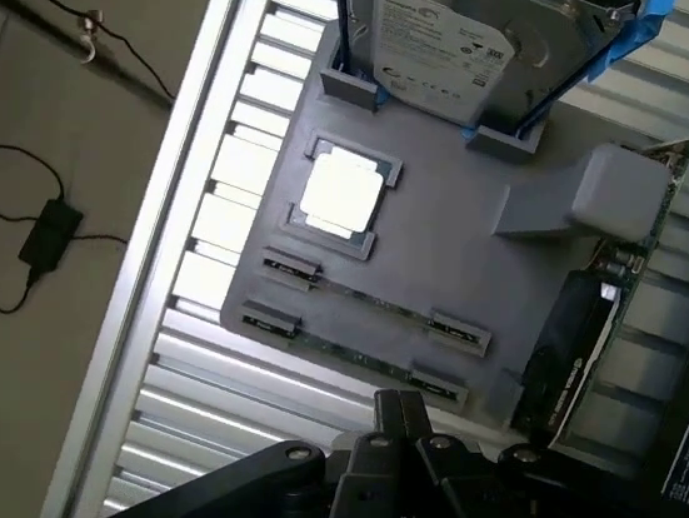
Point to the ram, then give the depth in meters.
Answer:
(354, 354), 0.311 meters

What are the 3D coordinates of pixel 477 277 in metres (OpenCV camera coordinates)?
(0.083, 0.011, 0.305)

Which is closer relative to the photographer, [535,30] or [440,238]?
[535,30]

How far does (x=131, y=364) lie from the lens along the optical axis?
0.329 m

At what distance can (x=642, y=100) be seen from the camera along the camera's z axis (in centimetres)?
30.8

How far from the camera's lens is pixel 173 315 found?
326mm

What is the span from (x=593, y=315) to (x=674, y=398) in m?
0.123

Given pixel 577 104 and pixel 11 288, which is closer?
pixel 577 104

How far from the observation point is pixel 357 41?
0.793ft

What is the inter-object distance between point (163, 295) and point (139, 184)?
3.309 ft

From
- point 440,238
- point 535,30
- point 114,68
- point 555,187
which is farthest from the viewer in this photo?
point 114,68

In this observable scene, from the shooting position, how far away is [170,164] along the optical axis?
0.323 metres

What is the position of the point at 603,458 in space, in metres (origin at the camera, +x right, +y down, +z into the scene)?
(0.171, 0.132, 0.315)

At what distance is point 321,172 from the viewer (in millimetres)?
294

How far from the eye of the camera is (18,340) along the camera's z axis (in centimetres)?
128.0

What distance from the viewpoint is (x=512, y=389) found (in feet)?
0.899

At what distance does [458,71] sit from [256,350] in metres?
0.207

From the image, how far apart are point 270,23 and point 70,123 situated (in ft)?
3.736
